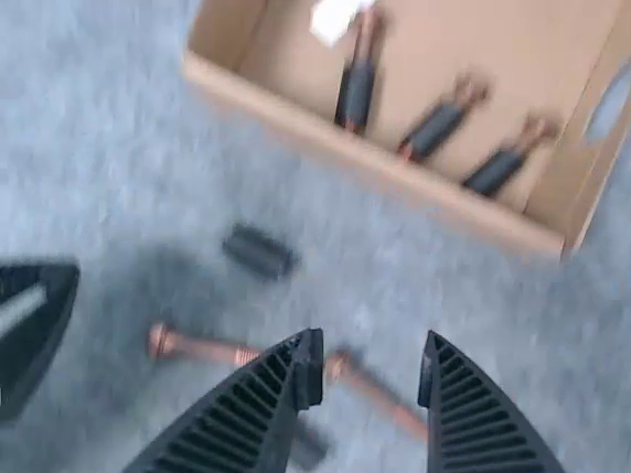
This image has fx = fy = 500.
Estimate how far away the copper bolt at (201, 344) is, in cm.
25.2
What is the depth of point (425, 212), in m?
0.281
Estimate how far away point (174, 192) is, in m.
0.271
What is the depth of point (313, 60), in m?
0.276
